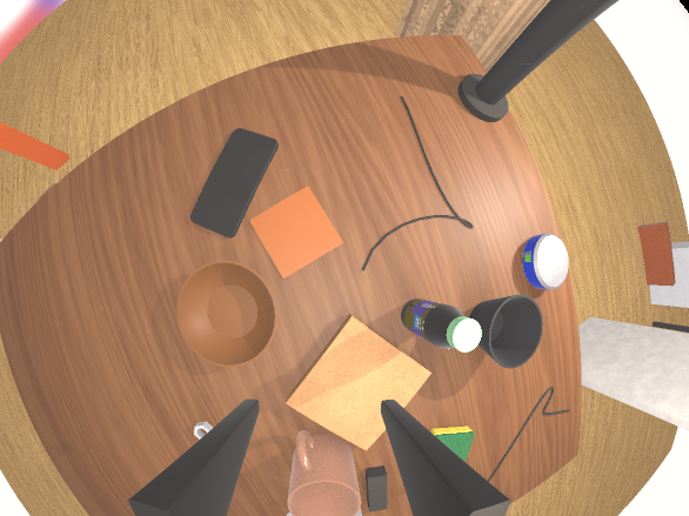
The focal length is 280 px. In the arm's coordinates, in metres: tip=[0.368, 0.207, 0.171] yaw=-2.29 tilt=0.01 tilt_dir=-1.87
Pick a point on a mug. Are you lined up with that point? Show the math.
Mug: pixel (325, 468)
Going straight down, the gripper lands at: (318, 328)
Offset right in the image ≈ 0.007 m
Offset up in the image ≈ -0.154 m
Image right, in the arm's axes = (cos(yaw), sin(yaw)) = (cos(-2.29), sin(-2.29)) = (-0.659, -0.752)
Image up, in the arm's axes = (-sin(yaw), cos(yaw)) = (0.752, -0.659)
Move = offset right × image right + offset up × image up = 0.007 × (-0.659, -0.752) + (-0.154) × (0.752, -0.659) = (-0.120, 0.096) m
New position = tip + move = (0.368, 0.207) + (-0.120, 0.096) = (0.248, 0.303) m
Distance to move = √((-0.120)² + 0.096²) = 0.154 m
Lined up (within 0.02 m)? 0.154 ≥ 0.02, so no
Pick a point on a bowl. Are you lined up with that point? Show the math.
Bowl: pixel (227, 314)
Going straight down, the gripper lands at: (318, 328)
Offset right in the image ≈ -0.117 m
Offset up in the image ≈ 0.017 m
Image right, in the arm's axes = (cos(yaw), sin(yaw)) = (cos(-2.29), sin(-2.29)) = (-0.659, -0.752)
Image up, in the arm's axes = (-sin(yaw), cos(yaw)) = (0.752, -0.659)
Move = offset right × image right + offset up × image up = -0.117 × (-0.659, -0.752) + 0.017 × (0.752, -0.659) = (0.090, 0.077) m
New position = tip + move = (0.368, 0.207) + (0.090, 0.077) = (0.458, 0.284) m
Distance to move = √(0.090² + 0.077²) = 0.118 m
Lined up (within 0.02 m)? 0.118 ≥ 0.02, so no
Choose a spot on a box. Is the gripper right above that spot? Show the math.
Box: pixel (356, 383)
Going straight down, the gripper lands at: (318, 328)
Offset right in the image ≈ 0.047 m
Offset up in the image ≈ -0.066 m
Image right, in the arm's axes = (cos(yaw), sin(yaw)) = (cos(-2.29), sin(-2.29)) = (-0.659, -0.752)
Image up, in the arm's axes = (-sin(yaw), cos(yaw)) = (0.752, -0.659)
Move = offset right × image right + offset up × image up = 0.047 × (-0.659, -0.752) + (-0.066) × (0.752, -0.659) = (-0.081, 0.008) m
New position = tip + move = (0.368, 0.207) + (-0.081, 0.008) = (0.287, 0.215) m
Distance to move = √((-0.081)² + 0.008²) = 0.081 m
Lined up (within 0.02 m)? 0.081 ≥ 0.02, so no
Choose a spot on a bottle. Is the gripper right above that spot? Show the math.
Bottle: pixel (441, 324)
Going straight down, the gripper lands at: (318, 328)
Offset right in the image ≈ 0.113 m
Offset up in the image ≈ 0.021 m
Image right, in the arm's axes = (cos(yaw), sin(yaw)) = (cos(-2.29), sin(-2.29)) = (-0.659, -0.752)
Image up, in the arm's axes = (-sin(yaw), cos(yaw)) = (0.752, -0.659)
Move = offset right × image right + offset up × image up = 0.113 × (-0.659, -0.752) + 0.021 × (0.752, -0.659) = (-0.059, -0.099) m
New position = tip + move = (0.368, 0.207) + (-0.059, -0.099) = (0.309, 0.108) m
Distance to move = √((-0.059)² + (-0.099)²) = 0.115 m
Lined up (within 0.02 m)? 0.115 ≥ 0.02, so no
